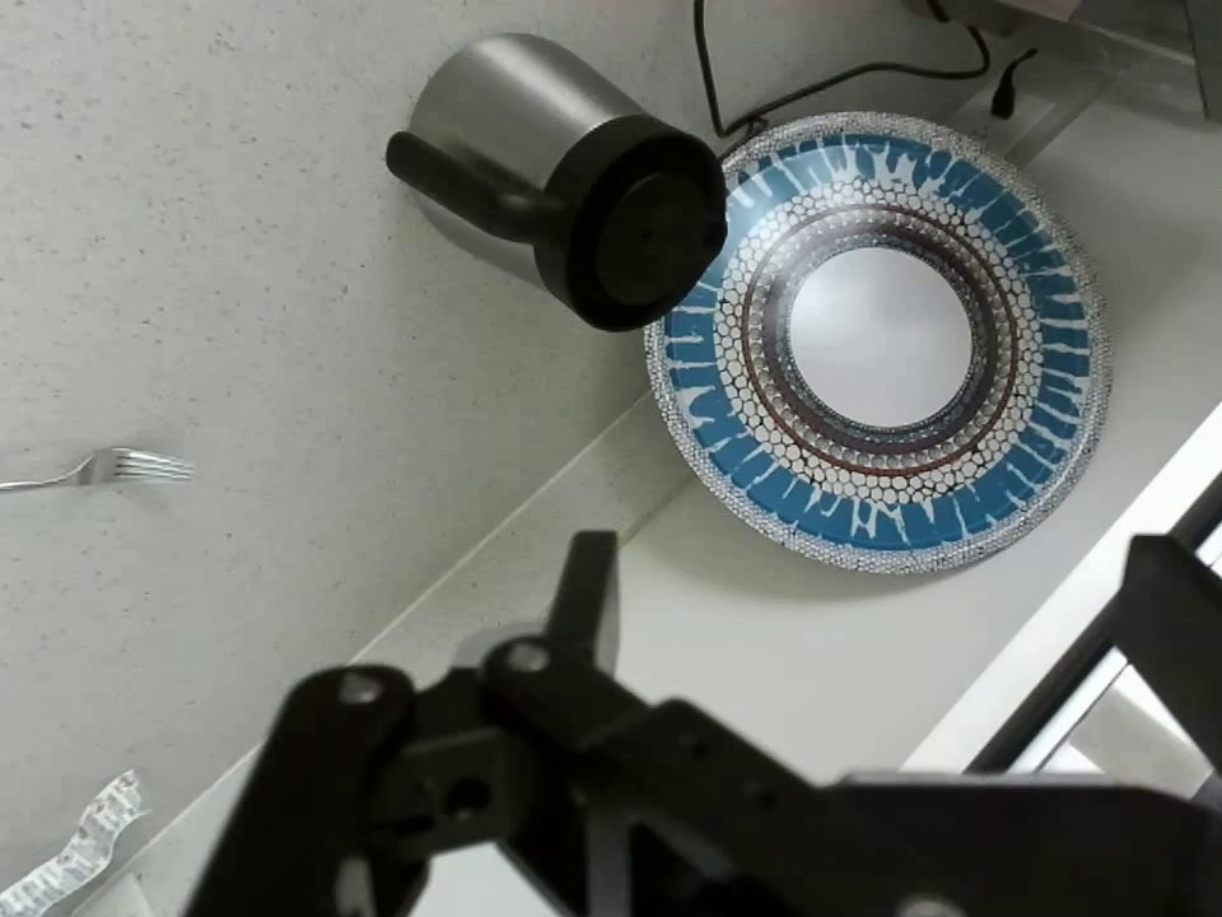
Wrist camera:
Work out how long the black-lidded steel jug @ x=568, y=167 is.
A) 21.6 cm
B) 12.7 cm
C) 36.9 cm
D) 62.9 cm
A

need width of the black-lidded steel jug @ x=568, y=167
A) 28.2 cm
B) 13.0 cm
B

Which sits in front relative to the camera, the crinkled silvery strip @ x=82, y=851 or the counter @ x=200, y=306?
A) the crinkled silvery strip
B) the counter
B

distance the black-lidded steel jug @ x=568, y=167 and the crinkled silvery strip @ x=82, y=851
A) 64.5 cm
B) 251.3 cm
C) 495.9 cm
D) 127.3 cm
A

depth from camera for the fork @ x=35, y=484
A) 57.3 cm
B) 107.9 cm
A

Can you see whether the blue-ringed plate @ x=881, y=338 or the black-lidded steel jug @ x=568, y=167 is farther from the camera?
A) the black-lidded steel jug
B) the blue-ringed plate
B

